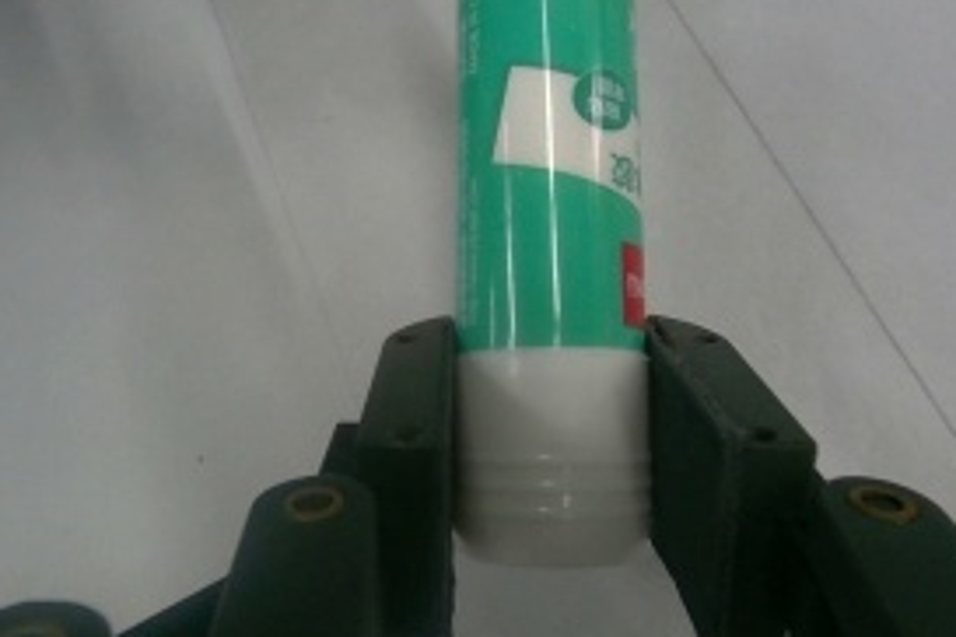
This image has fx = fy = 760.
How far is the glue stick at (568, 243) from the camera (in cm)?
8.9
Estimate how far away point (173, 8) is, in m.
0.19
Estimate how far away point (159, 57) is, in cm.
18.3
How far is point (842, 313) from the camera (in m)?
0.13
